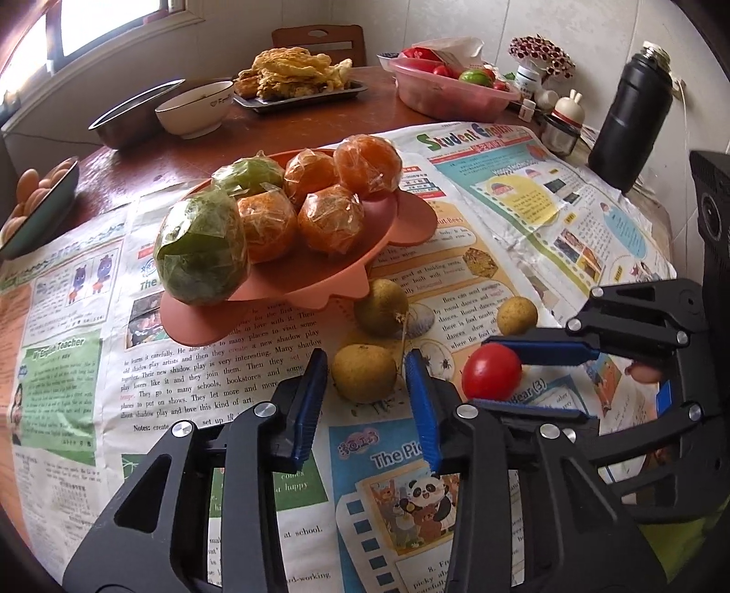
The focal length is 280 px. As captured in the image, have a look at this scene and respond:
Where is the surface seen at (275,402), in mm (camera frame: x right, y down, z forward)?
(-31, 38, 88)

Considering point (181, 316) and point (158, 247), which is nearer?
point (158, 247)

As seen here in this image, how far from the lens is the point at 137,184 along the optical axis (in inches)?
8.78

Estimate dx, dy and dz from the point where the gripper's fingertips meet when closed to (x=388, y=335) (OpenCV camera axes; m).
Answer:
(0.012, -0.013, 0.006)

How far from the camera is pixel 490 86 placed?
11.41 inches

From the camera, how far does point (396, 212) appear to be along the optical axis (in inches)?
6.22

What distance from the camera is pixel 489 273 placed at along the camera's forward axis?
169mm

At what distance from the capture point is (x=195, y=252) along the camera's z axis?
0.281 feet

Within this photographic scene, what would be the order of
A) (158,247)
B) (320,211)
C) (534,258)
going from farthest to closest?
(534,258) → (320,211) → (158,247)

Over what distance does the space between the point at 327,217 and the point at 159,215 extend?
0.501ft

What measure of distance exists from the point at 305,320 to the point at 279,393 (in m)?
0.05

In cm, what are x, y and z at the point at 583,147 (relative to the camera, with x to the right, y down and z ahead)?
(48.1, -32.0, 41.7)

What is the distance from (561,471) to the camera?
0.157 ft

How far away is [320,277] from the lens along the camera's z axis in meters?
0.15

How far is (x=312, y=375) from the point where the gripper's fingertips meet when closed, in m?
0.04

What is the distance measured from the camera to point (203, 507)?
0.05 m

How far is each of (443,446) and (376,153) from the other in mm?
139

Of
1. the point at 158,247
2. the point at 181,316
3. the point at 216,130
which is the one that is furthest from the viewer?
the point at 216,130

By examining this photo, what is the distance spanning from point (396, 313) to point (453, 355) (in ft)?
0.13

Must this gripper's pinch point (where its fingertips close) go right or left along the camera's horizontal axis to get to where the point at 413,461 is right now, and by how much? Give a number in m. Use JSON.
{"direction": "right", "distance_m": 0.021}

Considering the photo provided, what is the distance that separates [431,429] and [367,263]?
0.08m

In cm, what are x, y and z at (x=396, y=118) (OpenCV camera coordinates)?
(4.2, -23.4, 32.6)

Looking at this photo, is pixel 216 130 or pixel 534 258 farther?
pixel 216 130

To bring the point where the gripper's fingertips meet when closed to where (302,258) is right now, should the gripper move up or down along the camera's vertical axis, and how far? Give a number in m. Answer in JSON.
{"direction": "up", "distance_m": 0.054}

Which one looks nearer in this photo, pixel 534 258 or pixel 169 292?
pixel 169 292

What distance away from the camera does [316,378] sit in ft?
0.33

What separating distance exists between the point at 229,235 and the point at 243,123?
0.32 metres
